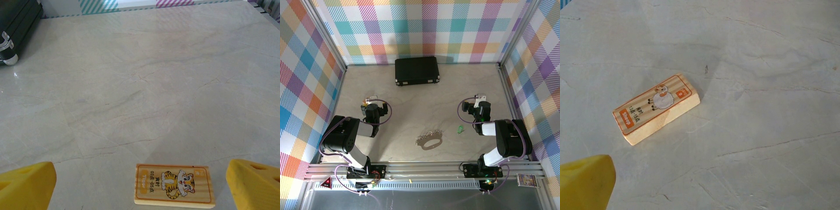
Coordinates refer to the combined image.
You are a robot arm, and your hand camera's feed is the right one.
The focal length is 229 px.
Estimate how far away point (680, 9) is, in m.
0.28
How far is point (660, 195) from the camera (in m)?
0.14
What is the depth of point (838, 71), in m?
0.19
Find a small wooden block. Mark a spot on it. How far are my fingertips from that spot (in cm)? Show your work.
Where the fingertips would meet: pixel (728, 167), depth ≈ 9.3 cm
Small wooden block: pixel (657, 107), depth ≈ 16.7 cm
Ahead = object depth - fingertip depth = 16.7 - 9.3 = 7.4 cm
Right of the fingertips ≈ -5.1 cm
Down from the fingertips ≈ -1.6 cm
Distance = √(ahead² + right² + down²) = √(7.4² + (-5.1)² + (-1.6)²) = 9.1 cm
